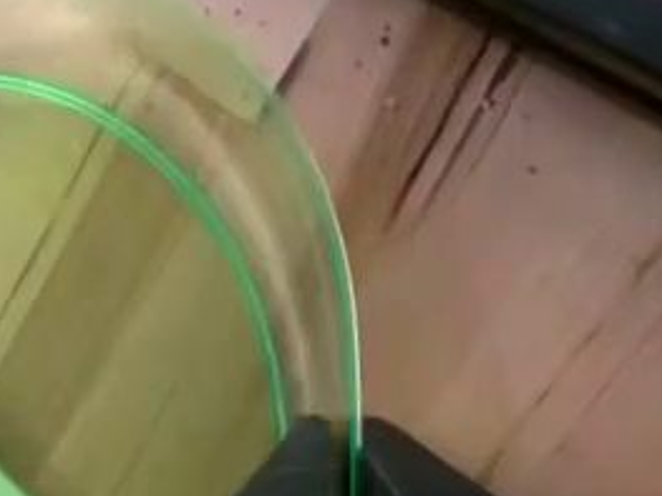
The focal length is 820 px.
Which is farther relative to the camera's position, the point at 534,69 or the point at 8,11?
the point at 8,11

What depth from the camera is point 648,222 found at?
9.8 cm

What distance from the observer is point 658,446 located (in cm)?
9.5

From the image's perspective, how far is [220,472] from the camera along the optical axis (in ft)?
0.38

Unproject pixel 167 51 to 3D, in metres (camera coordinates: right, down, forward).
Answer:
(-0.024, -0.029, 0.121)

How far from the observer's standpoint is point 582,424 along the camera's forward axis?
0.10 meters

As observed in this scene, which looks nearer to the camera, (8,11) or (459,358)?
(459,358)

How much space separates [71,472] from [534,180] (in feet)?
0.26

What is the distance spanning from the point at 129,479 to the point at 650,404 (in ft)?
0.24

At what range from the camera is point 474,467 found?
0.10 meters

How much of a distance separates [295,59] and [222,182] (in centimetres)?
2.0

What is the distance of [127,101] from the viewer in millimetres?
123

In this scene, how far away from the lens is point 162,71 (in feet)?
0.40

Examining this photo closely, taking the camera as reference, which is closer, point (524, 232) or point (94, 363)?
point (524, 232)

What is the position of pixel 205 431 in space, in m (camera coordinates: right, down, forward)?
(-0.018, 0.027, 0.116)

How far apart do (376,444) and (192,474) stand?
3.4cm

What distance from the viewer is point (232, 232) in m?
0.12

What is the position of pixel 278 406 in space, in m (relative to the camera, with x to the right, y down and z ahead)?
(-0.007, 0.022, 0.113)

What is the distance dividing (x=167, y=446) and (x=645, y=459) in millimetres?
65

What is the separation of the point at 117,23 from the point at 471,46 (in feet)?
0.18

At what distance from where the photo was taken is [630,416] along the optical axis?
9.6cm
